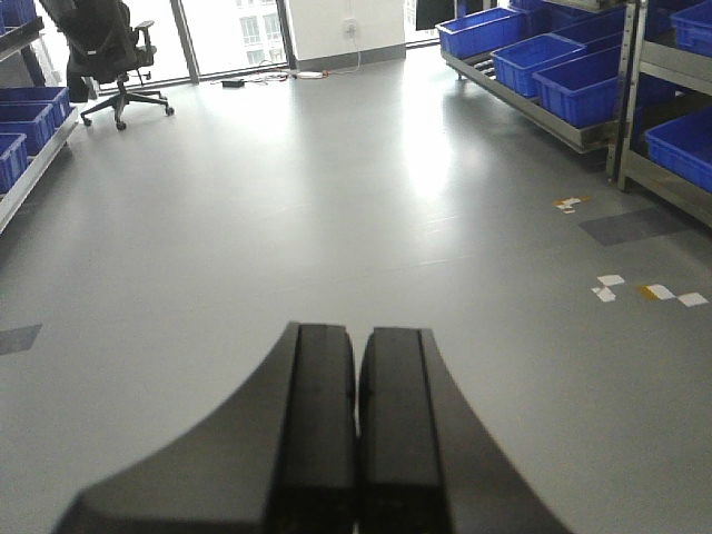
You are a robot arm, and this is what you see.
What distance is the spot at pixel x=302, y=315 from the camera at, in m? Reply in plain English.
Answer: The spot at pixel x=302, y=315 is at a depth of 1.727 m.
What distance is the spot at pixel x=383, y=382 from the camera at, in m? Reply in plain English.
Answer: The spot at pixel x=383, y=382 is at a depth of 0.099 m.
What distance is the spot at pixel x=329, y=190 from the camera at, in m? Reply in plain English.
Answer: The spot at pixel x=329, y=190 is at a depth of 2.460 m.
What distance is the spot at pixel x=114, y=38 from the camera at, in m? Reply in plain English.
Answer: The spot at pixel x=114, y=38 is at a depth of 3.551 m.
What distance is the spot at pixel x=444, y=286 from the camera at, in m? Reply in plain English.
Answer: The spot at pixel x=444, y=286 is at a depth of 1.760 m.
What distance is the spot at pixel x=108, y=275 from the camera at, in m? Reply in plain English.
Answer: The spot at pixel x=108, y=275 is at a depth of 2.070 m.
